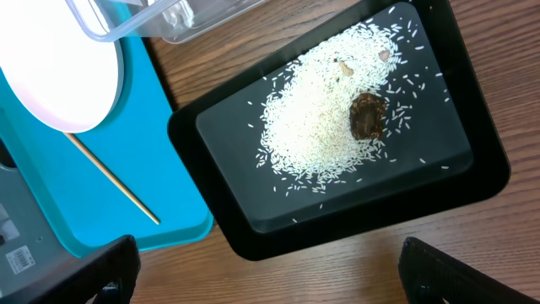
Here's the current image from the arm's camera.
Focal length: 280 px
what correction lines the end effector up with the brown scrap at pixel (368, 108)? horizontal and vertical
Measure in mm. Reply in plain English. Aligning the claw with the brown scrap at pixel (368, 108) in the gripper's frame takes 93 mm right and 1 mm up.
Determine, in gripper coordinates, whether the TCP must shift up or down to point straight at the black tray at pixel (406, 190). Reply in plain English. In the end effector's frame, pointing straight at the black tray at pixel (406, 190) requires the gripper to move down.
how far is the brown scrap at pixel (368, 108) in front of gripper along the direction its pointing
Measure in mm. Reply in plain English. Projected onto the approach axis, the distance from the fingertips to the brown scrap at pixel (368, 108) comes to 177 mm.
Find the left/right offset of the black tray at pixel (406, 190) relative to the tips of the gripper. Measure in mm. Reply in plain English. The TCP must translate sideways to align with the black tray at pixel (406, 190), by 138 mm right.
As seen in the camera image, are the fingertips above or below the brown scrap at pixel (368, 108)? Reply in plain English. The fingertips appear below the brown scrap at pixel (368, 108) in the camera image.
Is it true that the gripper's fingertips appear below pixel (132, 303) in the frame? No.
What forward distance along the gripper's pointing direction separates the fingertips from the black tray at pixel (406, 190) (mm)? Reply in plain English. The fingertips would draw even with the black tray at pixel (406, 190) after a forward move of 162 mm.
